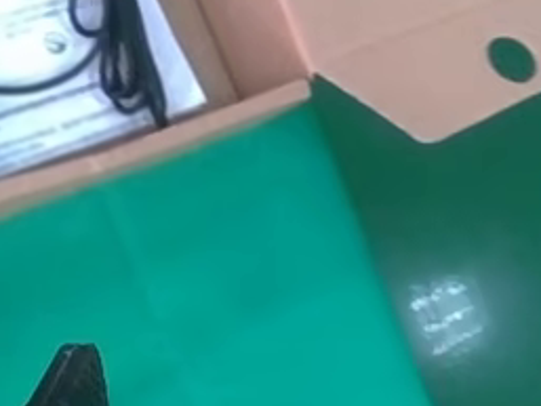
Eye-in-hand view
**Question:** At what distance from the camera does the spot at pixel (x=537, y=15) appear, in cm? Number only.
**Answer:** 40.6

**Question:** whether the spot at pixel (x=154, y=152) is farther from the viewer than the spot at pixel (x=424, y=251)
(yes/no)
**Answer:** No.

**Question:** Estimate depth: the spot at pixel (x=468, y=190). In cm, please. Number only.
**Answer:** 45.9

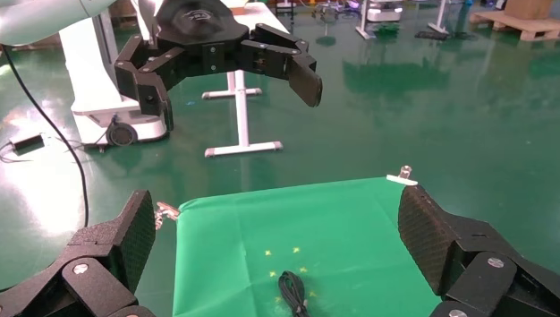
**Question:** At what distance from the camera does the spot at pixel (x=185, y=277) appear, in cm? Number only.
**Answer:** 72.4

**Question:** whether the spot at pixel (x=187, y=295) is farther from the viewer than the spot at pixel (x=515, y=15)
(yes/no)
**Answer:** No.

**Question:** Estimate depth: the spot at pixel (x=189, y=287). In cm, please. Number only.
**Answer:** 70.1

